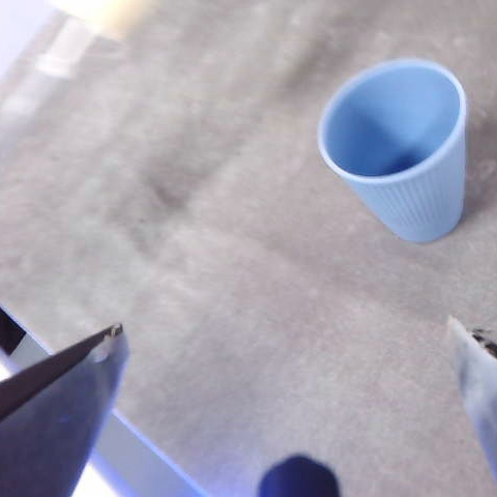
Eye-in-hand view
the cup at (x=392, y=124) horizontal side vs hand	Right
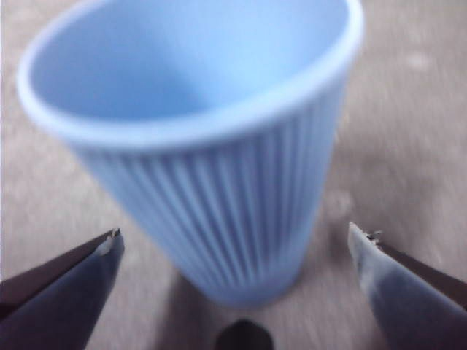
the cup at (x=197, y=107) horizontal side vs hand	Left
